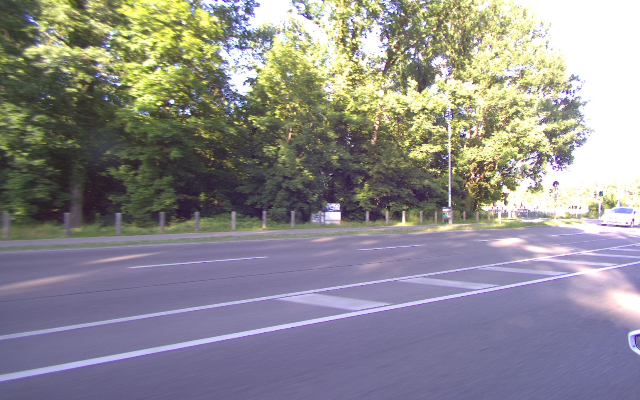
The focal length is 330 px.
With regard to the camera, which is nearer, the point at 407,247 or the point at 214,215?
the point at 407,247

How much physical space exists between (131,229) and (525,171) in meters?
31.5

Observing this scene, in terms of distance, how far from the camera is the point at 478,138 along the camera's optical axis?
29.6 m

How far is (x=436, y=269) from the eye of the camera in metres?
7.00

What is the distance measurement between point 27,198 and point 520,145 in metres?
29.3

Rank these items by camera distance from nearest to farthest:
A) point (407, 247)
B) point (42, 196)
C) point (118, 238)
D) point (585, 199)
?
point (407, 247)
point (118, 238)
point (42, 196)
point (585, 199)

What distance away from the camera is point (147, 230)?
45.7ft

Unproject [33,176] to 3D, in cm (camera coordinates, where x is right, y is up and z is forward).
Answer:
(-1294, 102, 1510)

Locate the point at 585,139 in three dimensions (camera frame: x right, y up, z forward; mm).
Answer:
(21287, 4644, 26395)

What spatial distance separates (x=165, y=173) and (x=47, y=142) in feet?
15.9

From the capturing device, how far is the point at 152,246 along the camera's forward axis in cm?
908

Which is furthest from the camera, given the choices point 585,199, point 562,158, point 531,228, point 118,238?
point 585,199

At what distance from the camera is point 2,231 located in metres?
11.9

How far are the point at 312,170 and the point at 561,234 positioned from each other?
1287cm

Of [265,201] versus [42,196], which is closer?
[42,196]

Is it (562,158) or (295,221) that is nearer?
(295,221)

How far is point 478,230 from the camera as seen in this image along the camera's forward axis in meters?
16.0

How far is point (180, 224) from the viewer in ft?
52.7

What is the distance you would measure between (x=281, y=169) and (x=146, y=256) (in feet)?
38.4

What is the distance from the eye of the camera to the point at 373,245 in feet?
33.7

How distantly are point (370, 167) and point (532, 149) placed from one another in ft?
53.2

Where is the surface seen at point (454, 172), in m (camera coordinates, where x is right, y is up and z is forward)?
(11.07, 2.16, 27.12)

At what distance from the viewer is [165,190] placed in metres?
16.6
